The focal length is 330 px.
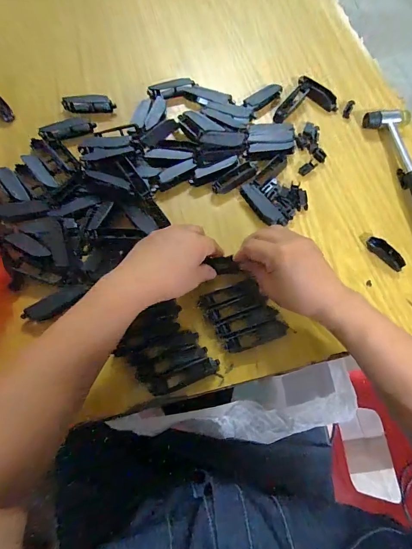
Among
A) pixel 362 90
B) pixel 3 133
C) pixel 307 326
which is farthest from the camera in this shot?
pixel 362 90

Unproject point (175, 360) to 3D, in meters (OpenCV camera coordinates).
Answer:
(-0.032, 0.091, 0.347)

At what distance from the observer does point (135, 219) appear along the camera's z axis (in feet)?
1.31

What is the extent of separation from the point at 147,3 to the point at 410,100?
175.5cm

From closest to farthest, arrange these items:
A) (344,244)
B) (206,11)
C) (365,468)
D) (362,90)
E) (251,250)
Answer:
(251,250) → (344,244) → (362,90) → (206,11) → (365,468)

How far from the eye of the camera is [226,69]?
20.80 inches

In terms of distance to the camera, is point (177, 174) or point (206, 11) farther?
point (206, 11)

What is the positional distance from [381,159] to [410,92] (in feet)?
5.83

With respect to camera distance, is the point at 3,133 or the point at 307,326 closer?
the point at 307,326

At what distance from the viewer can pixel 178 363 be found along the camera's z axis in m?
0.35

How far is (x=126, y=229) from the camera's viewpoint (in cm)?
38.9

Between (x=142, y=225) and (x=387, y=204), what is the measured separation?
0.33 metres

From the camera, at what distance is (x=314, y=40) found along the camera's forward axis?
0.56 m

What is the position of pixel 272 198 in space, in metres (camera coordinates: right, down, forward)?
(0.086, -0.098, 0.426)

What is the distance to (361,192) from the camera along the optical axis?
0.45 metres

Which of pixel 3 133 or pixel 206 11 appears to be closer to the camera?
pixel 3 133

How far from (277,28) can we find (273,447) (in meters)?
0.70

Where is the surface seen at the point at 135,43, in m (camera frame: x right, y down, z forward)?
(-0.119, -0.386, 0.550)

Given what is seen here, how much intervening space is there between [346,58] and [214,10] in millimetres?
247

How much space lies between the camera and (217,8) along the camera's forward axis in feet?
1.92

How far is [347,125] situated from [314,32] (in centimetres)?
20.6

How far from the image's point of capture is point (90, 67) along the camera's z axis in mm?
525

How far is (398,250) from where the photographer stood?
1.349ft
